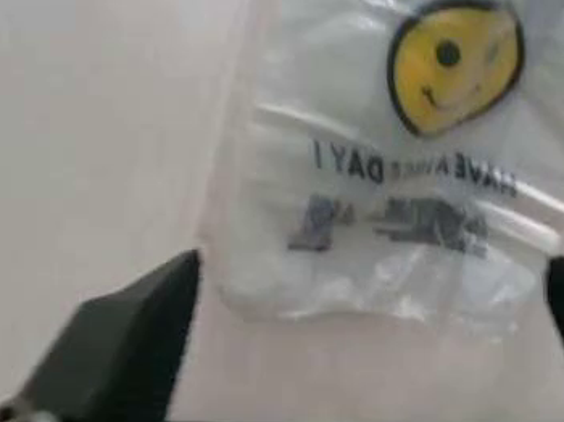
<question>Camera distance of pixel column 403, row 419 in inches?</question>
<answer>24.8 in</answer>
<question>please estimate depth for pixel column 44, row 240
Use inches.</question>
<answer>16.8 in</answer>
<question>Estimate the distance between the camera and pixel column 287, row 182. Use inches.</question>
<answer>15.4 in</answer>
<question>Which one is closer up, pixel column 503, row 387 or pixel column 352, row 58?</question>
<answer>Pixel column 352, row 58</answer>
<question>Roughly how far is pixel column 44, row 240 from pixel column 403, row 419 in the actual scene in inches?</question>
<answer>17.0 in</answer>
<question>Pixel column 123, row 111 — depth in inches?</question>
<answer>15.2 in</answer>
<question>How far is it from pixel column 503, row 387 over to pixel column 123, row 111 in inches?</question>
<answer>20.3 in</answer>
<question>Quick one: depth of pixel column 73, row 169 in inches?</question>
<answer>15.8 in</answer>
